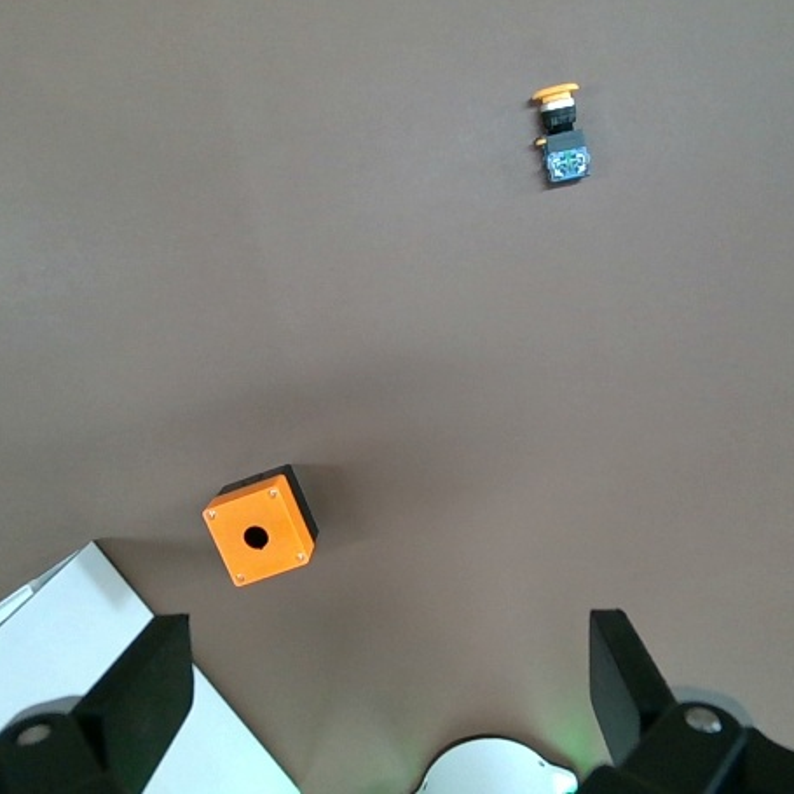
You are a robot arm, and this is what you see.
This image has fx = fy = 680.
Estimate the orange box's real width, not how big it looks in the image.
The real width of the orange box is roughly 0.085 metres.

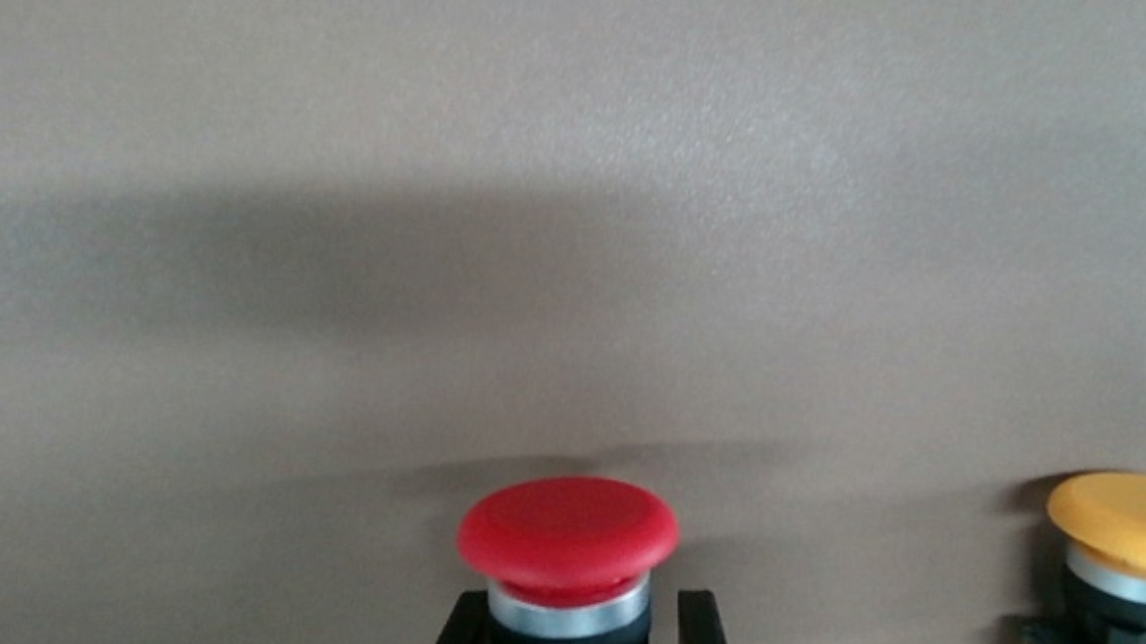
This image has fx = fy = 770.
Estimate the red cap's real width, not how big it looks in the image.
The real width of the red cap is roughly 0.038 metres.

